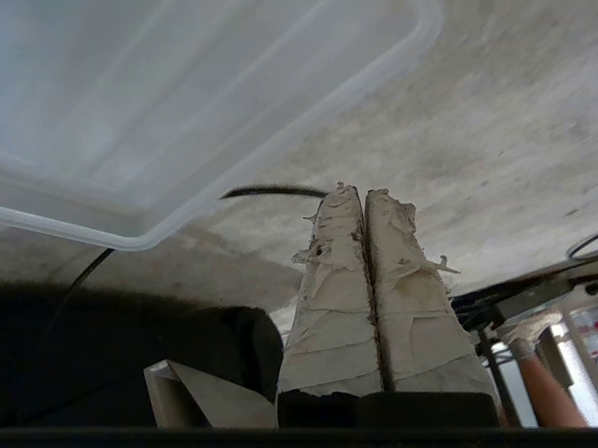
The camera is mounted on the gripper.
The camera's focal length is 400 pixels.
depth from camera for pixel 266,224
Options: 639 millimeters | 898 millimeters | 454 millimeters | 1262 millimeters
454 millimeters
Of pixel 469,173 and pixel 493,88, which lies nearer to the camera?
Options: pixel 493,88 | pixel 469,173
pixel 493,88
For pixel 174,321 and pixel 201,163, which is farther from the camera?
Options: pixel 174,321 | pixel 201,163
pixel 174,321
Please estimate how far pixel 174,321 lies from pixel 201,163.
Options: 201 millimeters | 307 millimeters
307 millimeters
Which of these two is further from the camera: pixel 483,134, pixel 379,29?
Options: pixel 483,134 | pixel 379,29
pixel 483,134
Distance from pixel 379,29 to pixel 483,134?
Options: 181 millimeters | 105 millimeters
181 millimeters
